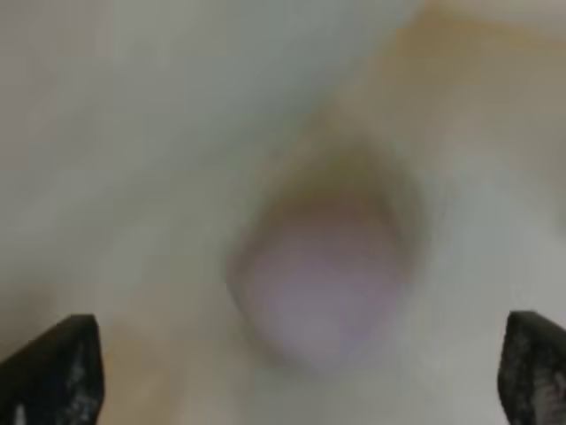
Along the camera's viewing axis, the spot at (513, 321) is 11.5 cm out.
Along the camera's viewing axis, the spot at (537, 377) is 10.5 cm out.
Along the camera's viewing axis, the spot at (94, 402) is 11.4 cm out.
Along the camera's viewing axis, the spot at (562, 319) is 20.4 cm out.
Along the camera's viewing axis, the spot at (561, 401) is 9.8 cm out.
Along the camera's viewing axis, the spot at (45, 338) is 10.3 cm out.
